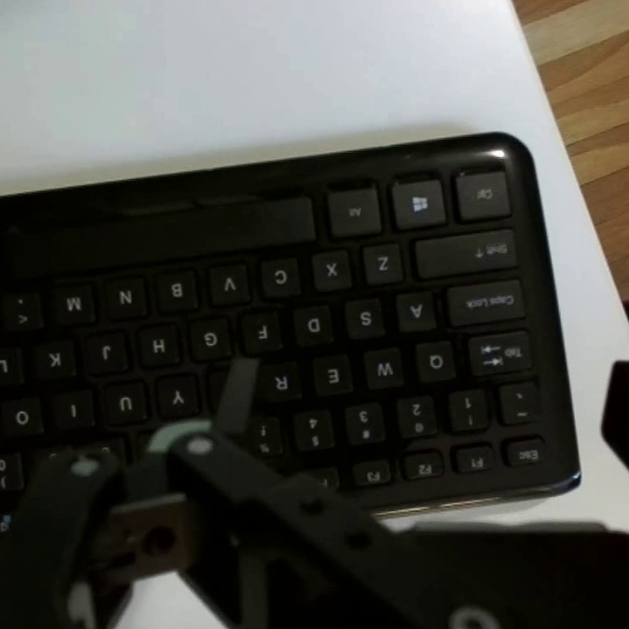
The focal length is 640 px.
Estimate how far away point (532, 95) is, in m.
0.250
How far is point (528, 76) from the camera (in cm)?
25.0
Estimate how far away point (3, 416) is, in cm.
23.3
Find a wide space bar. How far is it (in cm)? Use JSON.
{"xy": [271, 224], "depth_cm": 23.4}
